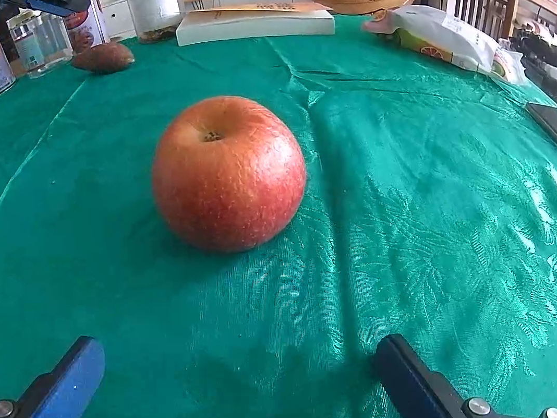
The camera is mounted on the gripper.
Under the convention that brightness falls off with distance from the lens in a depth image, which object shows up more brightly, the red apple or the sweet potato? The red apple.
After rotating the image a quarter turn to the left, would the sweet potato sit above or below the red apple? Below.
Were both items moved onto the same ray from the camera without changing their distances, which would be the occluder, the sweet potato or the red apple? The red apple.
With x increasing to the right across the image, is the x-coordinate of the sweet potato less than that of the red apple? Yes.
